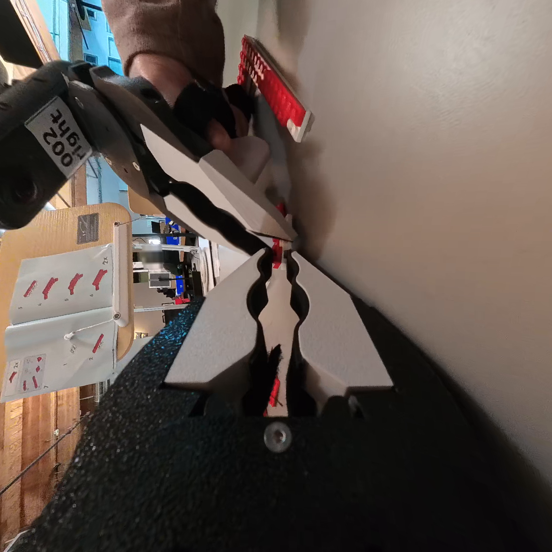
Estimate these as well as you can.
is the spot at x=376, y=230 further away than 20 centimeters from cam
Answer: no
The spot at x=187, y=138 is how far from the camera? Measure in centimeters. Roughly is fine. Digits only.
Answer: 12
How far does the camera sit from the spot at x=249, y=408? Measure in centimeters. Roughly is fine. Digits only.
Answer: 18
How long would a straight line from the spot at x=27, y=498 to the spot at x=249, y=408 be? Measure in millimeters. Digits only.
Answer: 6259
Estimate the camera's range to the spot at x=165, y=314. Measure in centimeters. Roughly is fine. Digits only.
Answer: 331
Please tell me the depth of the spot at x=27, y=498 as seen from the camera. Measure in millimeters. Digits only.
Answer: 3665
